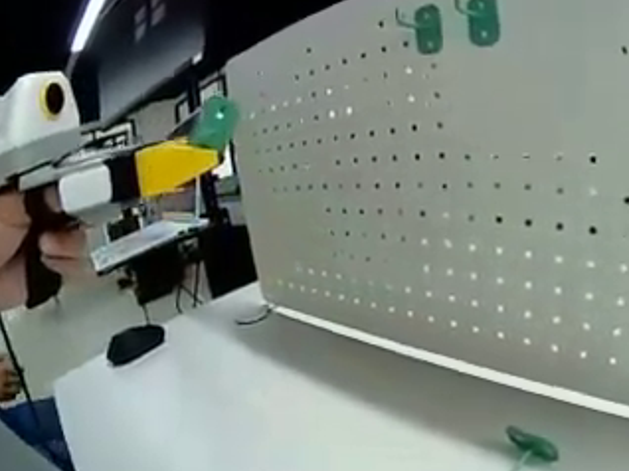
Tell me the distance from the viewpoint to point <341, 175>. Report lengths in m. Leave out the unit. 0.440
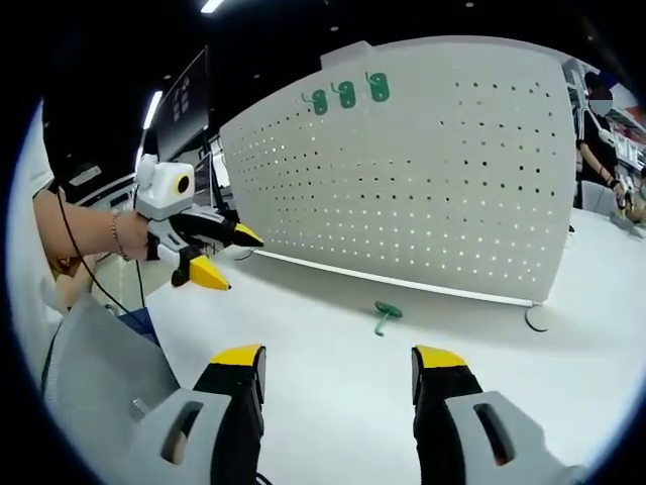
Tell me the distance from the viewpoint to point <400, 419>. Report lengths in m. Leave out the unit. 0.153
